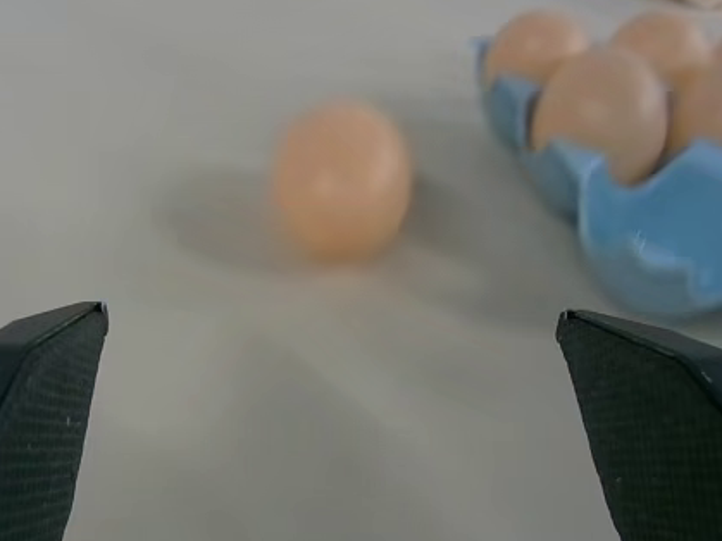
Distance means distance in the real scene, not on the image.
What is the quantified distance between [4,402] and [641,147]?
200 mm

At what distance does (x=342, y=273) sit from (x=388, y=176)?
29 millimetres

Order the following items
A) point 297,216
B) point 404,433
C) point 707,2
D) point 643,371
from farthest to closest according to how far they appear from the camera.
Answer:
1. point 707,2
2. point 297,216
3. point 404,433
4. point 643,371

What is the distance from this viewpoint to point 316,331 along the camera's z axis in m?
0.166

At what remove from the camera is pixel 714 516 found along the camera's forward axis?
0.071 m

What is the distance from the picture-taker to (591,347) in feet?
0.324

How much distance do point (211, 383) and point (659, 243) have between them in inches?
5.30

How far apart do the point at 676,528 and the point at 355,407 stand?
3.17 inches

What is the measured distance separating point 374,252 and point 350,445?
2.61 inches

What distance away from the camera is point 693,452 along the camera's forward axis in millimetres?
75

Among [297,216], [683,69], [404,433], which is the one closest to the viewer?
[404,433]

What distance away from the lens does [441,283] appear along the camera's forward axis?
0.636ft

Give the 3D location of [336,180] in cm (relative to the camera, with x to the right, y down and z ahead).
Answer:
(-0.7, -2.3, 17.9)

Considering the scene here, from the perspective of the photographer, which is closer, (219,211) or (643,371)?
(643,371)

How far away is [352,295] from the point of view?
0.180m

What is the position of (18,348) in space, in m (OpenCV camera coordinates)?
(-0.038, 0.009, 0.072)

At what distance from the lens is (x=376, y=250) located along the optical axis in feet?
0.632

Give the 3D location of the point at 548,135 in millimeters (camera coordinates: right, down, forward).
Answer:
(58, -42, 223)

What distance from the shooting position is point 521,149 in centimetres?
24.0

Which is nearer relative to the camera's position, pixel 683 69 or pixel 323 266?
pixel 323 266

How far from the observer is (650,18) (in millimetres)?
255

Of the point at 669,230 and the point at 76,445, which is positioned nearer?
the point at 76,445

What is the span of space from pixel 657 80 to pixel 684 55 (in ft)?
0.086
